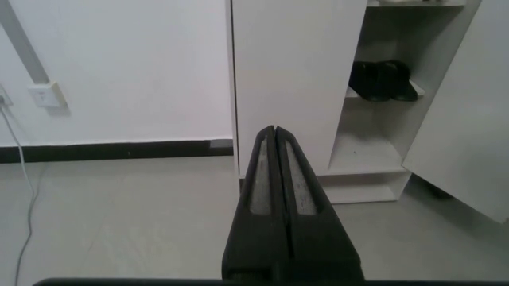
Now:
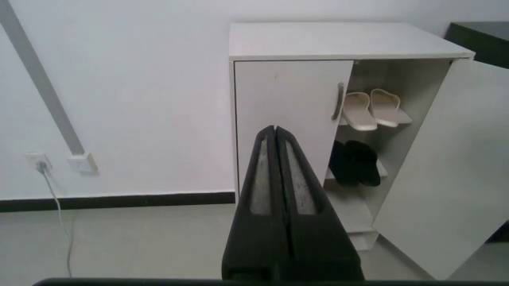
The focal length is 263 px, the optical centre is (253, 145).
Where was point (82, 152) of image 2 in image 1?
[46, 81]
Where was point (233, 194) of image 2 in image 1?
[231, 142]
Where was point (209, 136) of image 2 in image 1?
[201, 58]
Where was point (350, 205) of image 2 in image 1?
[371, 145]
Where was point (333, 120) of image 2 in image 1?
out of view
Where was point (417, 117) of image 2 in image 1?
out of view
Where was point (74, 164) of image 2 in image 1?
[37, 96]
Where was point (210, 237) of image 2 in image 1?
[203, 189]
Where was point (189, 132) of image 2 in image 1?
[176, 52]
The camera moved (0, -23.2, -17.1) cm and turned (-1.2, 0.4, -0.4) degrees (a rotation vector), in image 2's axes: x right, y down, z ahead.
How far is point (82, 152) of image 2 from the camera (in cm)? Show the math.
Same point in image 1: (46, 81)
Lens distortion: small
Corrected for the turn = (46, 81) rotated by (1.2, -0.4, 0.4) degrees = (42, 73)
Disparity in y = 73 - 152 = -79 px
Pixels from centre = 73 - 145 = -72 px
Depth = (focal length × move down - pixels from centre × move ahead) / disparity = (263 × (-23.2) - (-72) × (-17.1)) / (-79) = (-6101.6 - 1231.2) / (-79) = -7332.8 / (-79) = 92.8 cm
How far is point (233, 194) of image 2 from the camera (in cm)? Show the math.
Same point in image 1: (231, 142)
Lens distortion: small
Corrected for the turn = (231, 142) rotated by (1.2, -0.4, 0.4) degrees = (229, 136)
Disparity in y = 136 - 194 = -58 px
Pixels from centre = 136 - 145 = -9 px
Depth = (focal length × move down - pixels from centre × move ahead) / disparity = (263 × (-23.2) - (-9) × (-17.1)) / (-58) = (-6101.6 - 153.9) / (-58) = -6255.5 / (-58) = 107.9 cm
